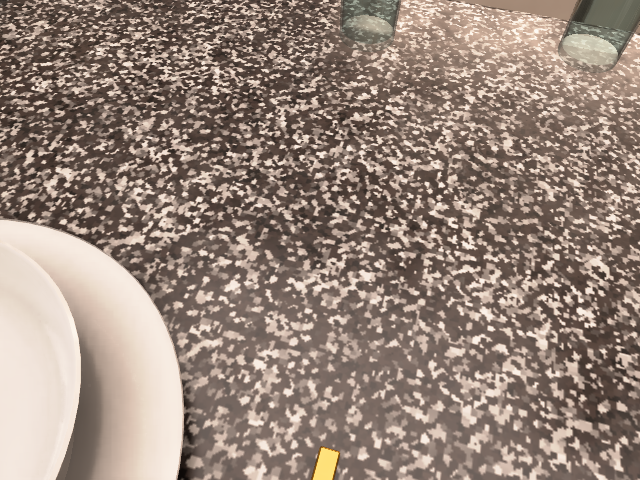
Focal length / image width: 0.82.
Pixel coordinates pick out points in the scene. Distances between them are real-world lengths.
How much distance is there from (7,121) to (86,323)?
23.3cm

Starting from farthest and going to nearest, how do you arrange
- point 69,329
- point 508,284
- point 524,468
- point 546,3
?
point 546,3 → point 508,284 → point 524,468 → point 69,329

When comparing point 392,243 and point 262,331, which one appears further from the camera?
point 392,243

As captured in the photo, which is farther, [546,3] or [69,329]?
[546,3]

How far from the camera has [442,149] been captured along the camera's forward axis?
443 millimetres

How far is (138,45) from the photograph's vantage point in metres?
0.52

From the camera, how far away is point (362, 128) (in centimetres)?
45.5

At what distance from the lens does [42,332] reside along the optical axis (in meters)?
0.29

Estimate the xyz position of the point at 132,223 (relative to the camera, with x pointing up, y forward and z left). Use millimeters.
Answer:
(12, 382, 136)

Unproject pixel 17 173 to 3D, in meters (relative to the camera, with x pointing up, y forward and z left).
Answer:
(0.051, 0.408, 0.234)

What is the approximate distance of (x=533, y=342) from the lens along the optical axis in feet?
1.11

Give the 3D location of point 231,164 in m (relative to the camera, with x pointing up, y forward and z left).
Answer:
(0.061, 0.423, 0.071)

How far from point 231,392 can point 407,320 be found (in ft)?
0.39

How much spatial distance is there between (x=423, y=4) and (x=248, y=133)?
28.2cm

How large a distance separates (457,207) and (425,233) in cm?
3.8

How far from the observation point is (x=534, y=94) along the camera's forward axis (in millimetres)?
494

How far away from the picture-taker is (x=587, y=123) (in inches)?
18.56

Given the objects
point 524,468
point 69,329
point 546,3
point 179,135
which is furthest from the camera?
point 546,3

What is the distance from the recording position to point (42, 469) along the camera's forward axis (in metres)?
0.26

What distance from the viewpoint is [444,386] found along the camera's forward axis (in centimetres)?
31.7

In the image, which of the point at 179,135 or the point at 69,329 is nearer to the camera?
the point at 69,329

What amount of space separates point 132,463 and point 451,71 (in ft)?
1.41

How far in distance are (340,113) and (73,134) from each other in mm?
226
